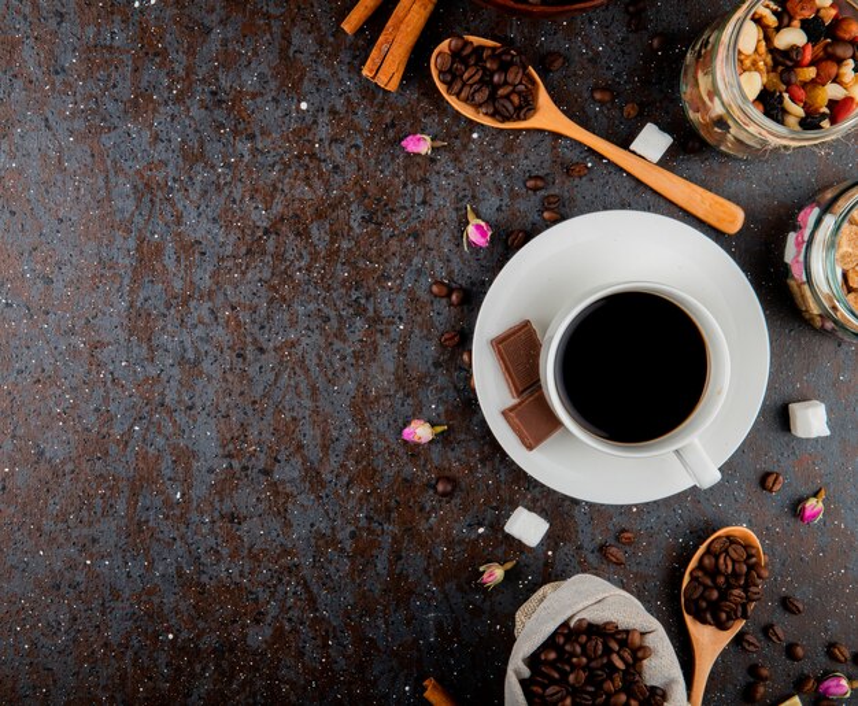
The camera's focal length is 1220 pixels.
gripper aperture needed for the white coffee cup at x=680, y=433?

81 millimeters.

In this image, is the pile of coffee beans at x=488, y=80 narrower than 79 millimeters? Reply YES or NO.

YES.

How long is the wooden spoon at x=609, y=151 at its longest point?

186 millimeters.

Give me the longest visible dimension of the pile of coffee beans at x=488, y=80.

58 millimeters.

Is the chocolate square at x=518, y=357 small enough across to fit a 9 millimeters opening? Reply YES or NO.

NO.

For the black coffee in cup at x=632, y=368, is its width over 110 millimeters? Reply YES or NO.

NO.

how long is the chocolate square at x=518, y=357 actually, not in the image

36 millimeters.

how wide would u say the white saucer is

146 millimeters.

